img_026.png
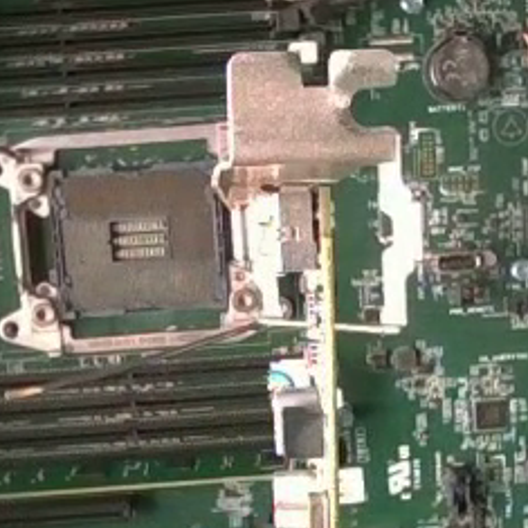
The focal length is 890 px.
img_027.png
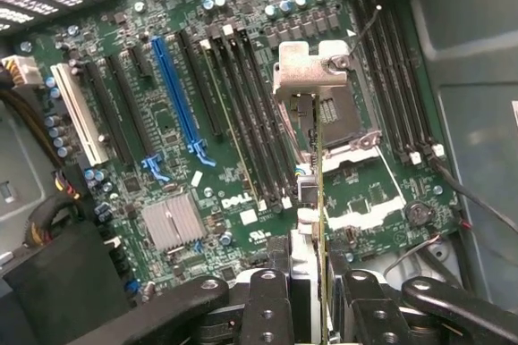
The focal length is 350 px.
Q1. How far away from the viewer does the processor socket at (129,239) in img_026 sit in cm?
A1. 30.7 centimetres, roughly.

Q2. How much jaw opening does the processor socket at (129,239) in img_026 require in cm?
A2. It measures about 5.8 centimetres.

